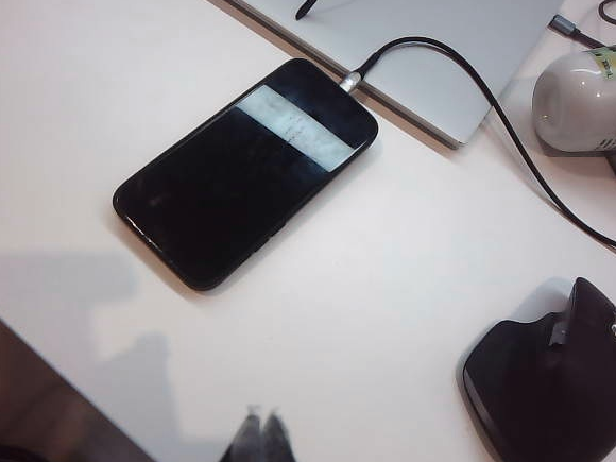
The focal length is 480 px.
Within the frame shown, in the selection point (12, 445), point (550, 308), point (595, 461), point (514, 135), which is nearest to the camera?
point (595, 461)

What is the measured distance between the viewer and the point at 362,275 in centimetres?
29.3

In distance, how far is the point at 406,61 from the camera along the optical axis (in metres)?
0.358

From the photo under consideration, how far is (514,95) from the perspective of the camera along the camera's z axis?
0.377 metres

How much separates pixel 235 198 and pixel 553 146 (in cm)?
23.0

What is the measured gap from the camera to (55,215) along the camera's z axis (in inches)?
10.96

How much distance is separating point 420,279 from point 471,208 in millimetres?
67

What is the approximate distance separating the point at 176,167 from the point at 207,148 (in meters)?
0.023

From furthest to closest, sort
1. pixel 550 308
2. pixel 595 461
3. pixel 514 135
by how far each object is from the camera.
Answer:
pixel 514 135 > pixel 550 308 > pixel 595 461

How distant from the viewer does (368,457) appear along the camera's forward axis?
251mm

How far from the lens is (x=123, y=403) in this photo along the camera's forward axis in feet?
0.797

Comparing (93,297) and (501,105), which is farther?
(501,105)

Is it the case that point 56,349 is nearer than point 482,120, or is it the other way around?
point 56,349

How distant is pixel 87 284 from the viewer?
0.869ft

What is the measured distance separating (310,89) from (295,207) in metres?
0.088

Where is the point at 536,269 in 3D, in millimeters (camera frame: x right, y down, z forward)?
(148, 25, 315)

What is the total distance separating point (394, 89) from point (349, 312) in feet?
0.542

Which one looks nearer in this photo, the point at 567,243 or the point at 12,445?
the point at 567,243

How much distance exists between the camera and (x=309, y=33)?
355 mm

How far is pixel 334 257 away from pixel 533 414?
13.3 centimetres

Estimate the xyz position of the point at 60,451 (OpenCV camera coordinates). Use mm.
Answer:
(-450, 401, 876)

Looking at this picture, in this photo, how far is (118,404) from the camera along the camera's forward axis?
0.795ft

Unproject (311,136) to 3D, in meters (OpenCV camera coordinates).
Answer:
(0.002, -0.061, 0.311)
